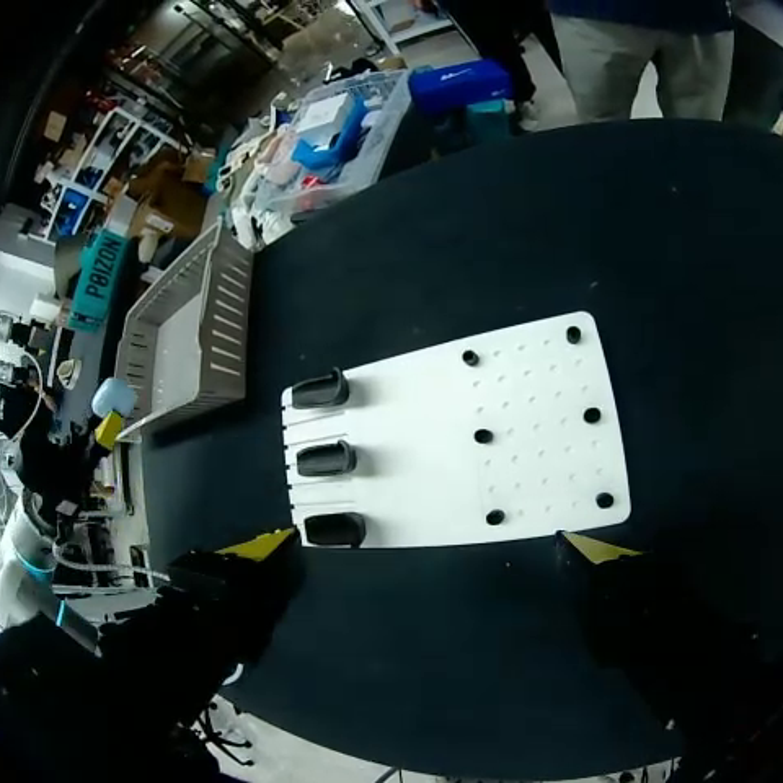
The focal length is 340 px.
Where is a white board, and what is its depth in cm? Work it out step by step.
Position in the image: (454, 431)
Opposite edges: (434, 346), (468, 544)
Size in the image = sqrt((468 - 434)^2 + (544 - 346)^2) = 201 px
Actual size ≈ 16.0 cm
Depth = focal length * actual size / size in the image = 340 * 16.0 / 201 = 27.1 cm
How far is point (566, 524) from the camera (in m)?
0.224
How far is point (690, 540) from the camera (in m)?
0.190
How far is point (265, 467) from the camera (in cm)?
34.6
